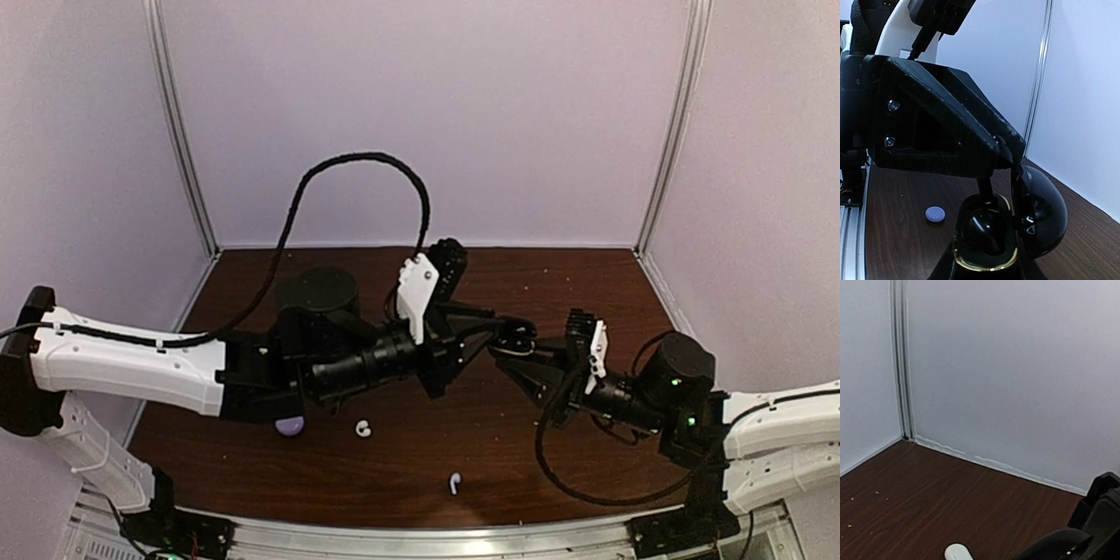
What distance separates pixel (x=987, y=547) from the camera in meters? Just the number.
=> 0.485
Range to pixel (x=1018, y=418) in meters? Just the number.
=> 0.702
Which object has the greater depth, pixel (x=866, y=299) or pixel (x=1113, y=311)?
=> pixel (x=866, y=299)
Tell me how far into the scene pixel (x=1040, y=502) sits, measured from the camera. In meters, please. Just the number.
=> 0.592
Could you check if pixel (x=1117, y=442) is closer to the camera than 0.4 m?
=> no
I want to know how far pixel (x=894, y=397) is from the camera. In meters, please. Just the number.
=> 0.855
